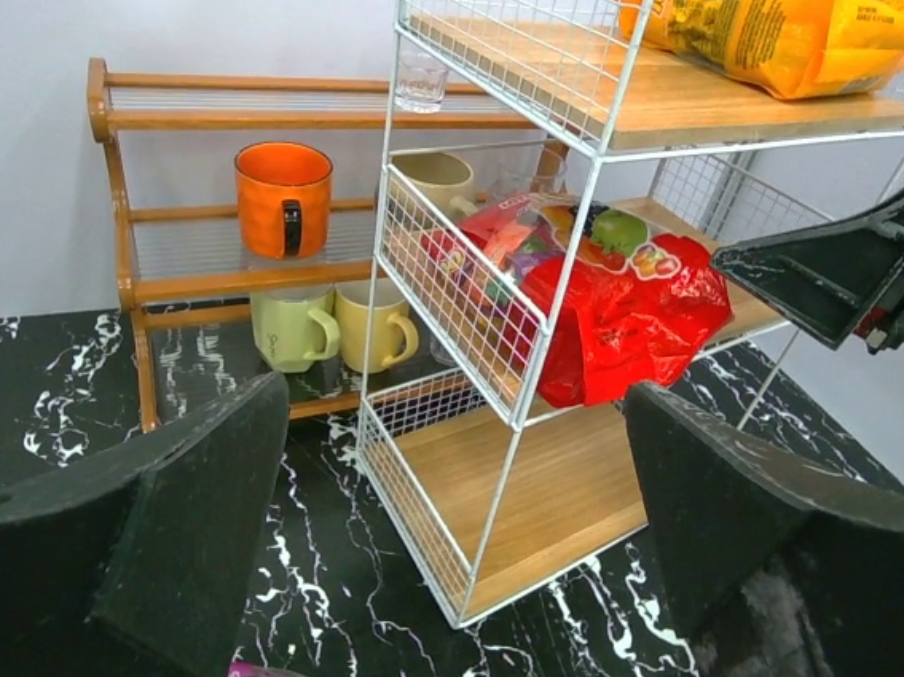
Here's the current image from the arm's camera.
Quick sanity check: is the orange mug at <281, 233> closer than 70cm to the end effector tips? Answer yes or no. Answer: yes
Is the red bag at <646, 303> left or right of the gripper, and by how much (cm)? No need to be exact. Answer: right 11cm
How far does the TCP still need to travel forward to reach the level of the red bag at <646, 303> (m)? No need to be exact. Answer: 0.16m
